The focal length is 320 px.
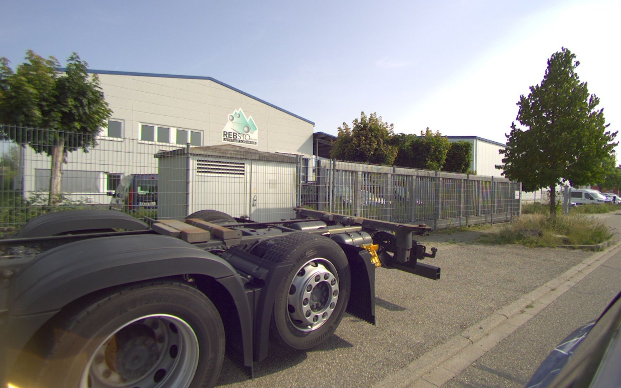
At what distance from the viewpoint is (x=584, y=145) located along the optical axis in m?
10.1

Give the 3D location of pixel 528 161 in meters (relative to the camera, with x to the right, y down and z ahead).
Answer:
(7.63, -0.94, 11.02)

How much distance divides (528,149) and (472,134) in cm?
2782

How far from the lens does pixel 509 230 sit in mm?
9959

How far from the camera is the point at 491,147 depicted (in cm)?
3832

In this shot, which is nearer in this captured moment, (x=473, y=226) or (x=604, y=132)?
(x=604, y=132)

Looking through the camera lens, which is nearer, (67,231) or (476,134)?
(67,231)

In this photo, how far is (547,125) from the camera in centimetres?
1059

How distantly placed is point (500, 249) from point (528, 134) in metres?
4.80

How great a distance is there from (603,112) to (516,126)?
216 cm

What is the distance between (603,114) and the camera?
30.9ft

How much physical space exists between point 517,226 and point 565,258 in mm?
3504

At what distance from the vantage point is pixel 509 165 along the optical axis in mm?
10800

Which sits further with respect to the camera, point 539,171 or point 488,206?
point 488,206

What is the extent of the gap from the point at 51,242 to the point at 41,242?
7cm

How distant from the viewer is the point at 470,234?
10.4 m

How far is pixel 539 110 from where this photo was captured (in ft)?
34.7

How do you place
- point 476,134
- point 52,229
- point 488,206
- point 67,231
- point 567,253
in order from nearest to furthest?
point 52,229
point 67,231
point 567,253
point 488,206
point 476,134

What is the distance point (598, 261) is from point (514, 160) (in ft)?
14.2

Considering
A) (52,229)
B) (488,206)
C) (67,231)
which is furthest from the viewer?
(488,206)

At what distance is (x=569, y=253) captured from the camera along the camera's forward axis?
797 cm

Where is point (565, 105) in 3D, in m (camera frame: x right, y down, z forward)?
(8.30, -2.62, 10.26)

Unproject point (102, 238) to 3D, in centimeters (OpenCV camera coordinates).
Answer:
(-190, 43, 299)
